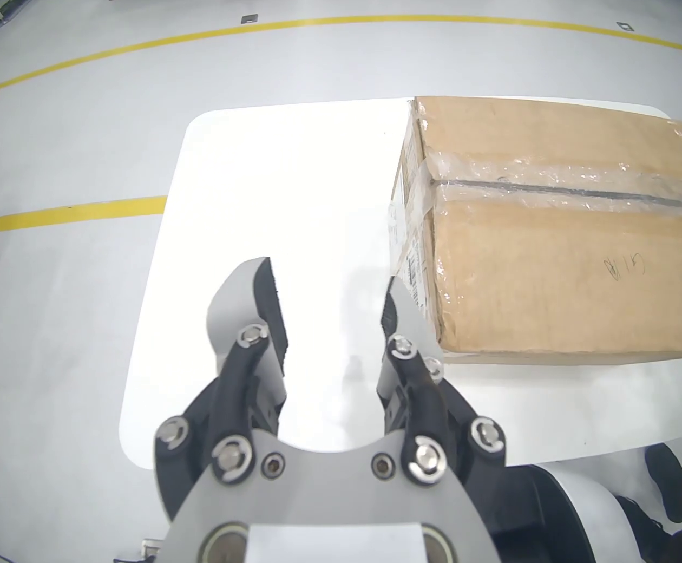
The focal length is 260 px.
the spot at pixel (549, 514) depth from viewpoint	51cm
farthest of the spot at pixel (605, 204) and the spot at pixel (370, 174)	the spot at pixel (370, 174)
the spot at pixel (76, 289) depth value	98cm
